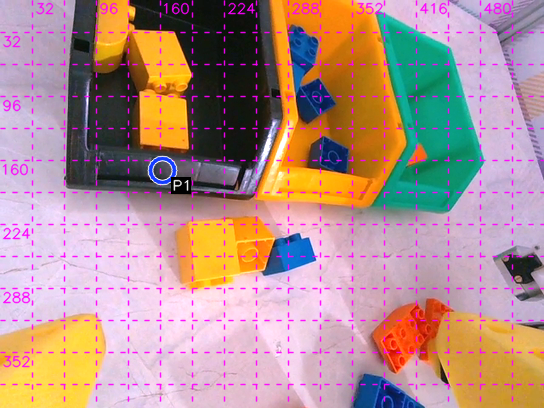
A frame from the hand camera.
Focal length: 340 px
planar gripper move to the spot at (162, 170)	left by 66 millimetres / up by 0 millimetres
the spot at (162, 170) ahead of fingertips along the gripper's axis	129 millimetres
